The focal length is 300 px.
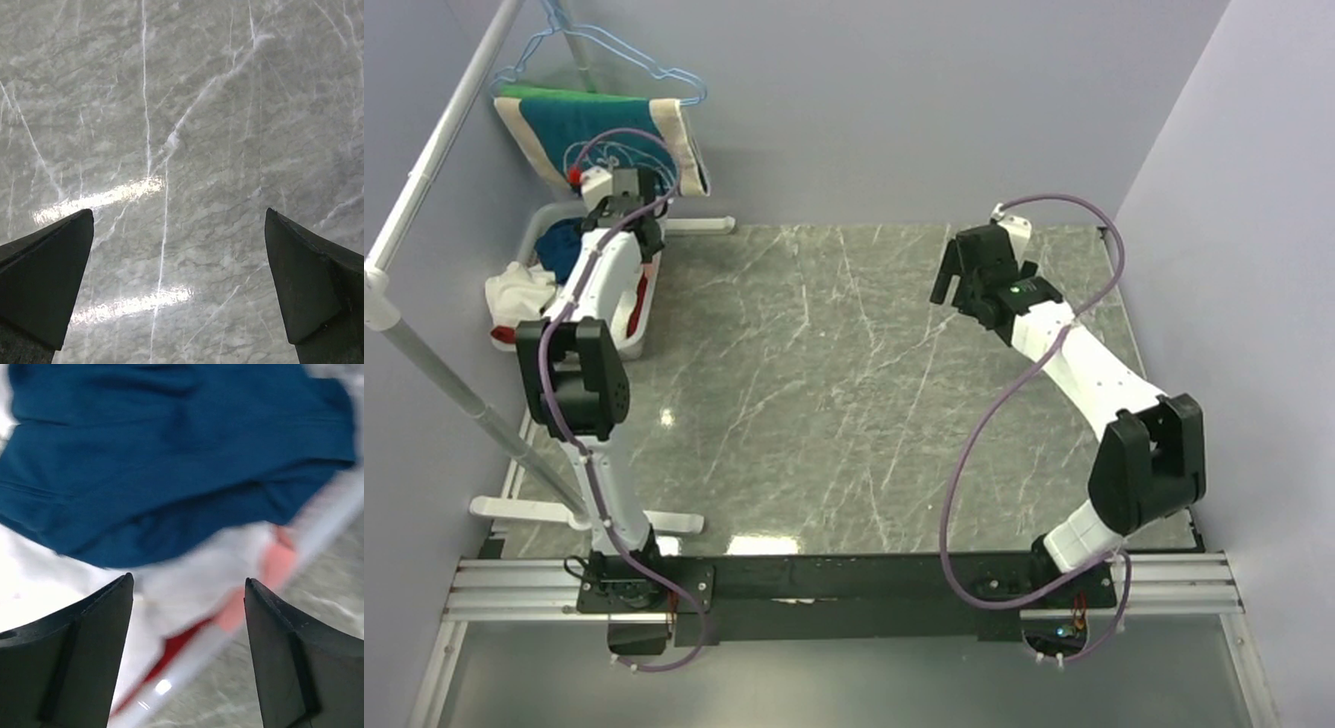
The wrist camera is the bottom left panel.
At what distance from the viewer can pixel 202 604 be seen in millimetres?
170

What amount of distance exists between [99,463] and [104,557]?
0.165 feet

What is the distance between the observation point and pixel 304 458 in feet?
0.536

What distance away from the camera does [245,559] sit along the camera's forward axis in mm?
171

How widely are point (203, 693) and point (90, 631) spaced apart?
234mm

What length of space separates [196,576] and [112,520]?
0.179 feet

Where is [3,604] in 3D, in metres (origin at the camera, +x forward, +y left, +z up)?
(0.172, 0.101, -0.033)

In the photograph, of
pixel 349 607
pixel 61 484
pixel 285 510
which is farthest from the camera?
pixel 349 607

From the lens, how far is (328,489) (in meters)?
0.184

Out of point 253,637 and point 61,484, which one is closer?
point 253,637

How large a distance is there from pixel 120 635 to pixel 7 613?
0.279 feet

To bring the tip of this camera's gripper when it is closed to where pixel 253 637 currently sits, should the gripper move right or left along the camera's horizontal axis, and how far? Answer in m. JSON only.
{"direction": "right", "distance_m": 0.027}

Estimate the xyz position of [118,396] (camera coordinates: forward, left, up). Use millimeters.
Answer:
(163, 35, 81)

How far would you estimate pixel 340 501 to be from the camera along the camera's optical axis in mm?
182

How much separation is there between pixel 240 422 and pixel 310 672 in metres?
0.139

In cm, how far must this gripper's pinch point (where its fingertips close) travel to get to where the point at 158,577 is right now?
1.9

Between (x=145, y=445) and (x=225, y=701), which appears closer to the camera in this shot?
(x=145, y=445)

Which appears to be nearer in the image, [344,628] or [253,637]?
[253,637]

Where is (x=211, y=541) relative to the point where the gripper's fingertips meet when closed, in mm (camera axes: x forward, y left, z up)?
(20, -14, 21)

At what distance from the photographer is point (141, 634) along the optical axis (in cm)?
16.7

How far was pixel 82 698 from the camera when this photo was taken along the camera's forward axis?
9.1 cm

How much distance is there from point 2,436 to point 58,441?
4.6cm

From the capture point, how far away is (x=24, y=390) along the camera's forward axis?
0.162 m

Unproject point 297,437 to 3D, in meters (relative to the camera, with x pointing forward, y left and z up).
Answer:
(0.163, -0.065, 0.061)

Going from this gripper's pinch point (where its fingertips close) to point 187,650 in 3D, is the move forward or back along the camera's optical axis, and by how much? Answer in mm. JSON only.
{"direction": "forward", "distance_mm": 38}

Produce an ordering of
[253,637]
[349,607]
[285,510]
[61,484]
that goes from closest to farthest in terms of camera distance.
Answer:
[253,637]
[61,484]
[285,510]
[349,607]

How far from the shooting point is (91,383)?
0.162 metres
